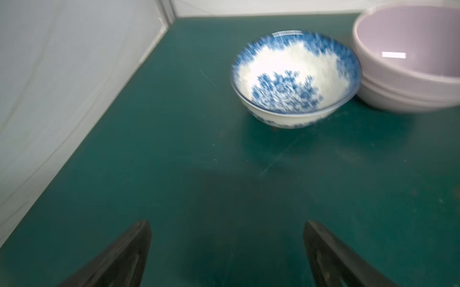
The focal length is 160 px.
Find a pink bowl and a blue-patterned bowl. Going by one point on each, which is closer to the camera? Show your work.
Pink bowl: pixel (406, 36), depth ~ 17.5 cm
Blue-patterned bowl: pixel (296, 72), depth ~ 20.5 cm
Depths: 17.5 < 20.5
Answer: pink bowl
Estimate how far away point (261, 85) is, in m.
0.206
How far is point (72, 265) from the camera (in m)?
0.147
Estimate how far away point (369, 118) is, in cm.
17.8
